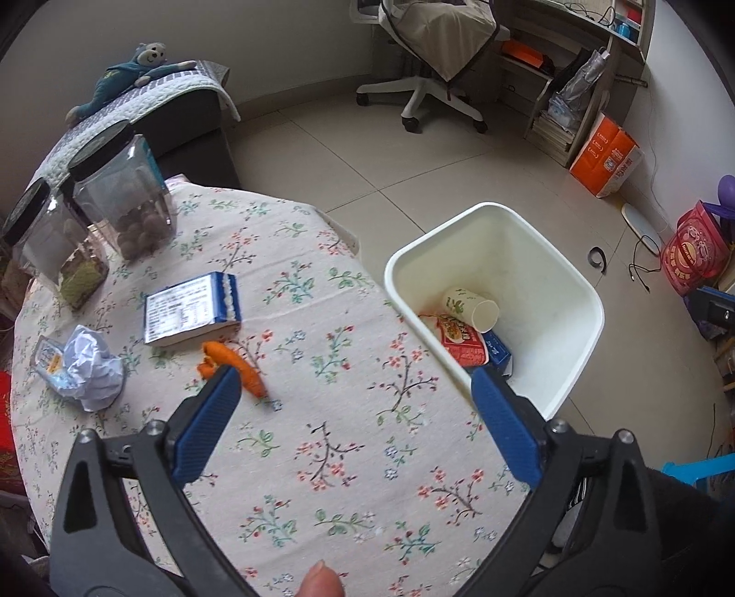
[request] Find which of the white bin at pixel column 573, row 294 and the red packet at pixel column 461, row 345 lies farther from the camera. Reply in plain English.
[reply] It's the red packet.
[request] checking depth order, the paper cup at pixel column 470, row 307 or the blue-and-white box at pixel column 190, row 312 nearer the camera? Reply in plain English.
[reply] The blue-and-white box, by the look of it.
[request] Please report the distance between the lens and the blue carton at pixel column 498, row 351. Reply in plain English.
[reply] Approximately 43.7 cm.
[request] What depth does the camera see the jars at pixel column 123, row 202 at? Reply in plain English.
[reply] 23.0 cm from the camera.
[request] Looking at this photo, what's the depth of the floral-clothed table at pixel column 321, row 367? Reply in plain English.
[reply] Estimated at 22.5 cm.
